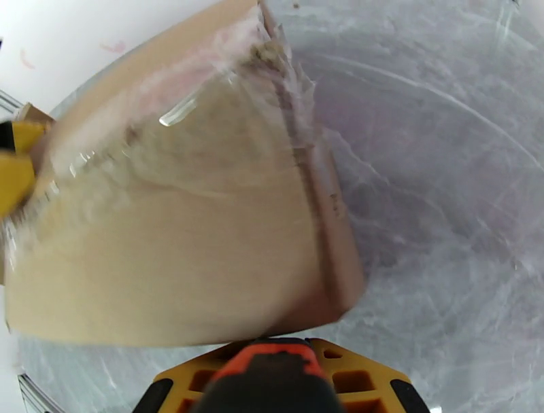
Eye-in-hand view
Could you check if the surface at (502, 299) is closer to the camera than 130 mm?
no
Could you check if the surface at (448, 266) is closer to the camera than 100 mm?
no
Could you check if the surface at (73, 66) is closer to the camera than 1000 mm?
yes
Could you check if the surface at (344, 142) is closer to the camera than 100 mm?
no
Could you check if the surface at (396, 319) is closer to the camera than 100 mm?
no
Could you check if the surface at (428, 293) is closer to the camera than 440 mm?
yes
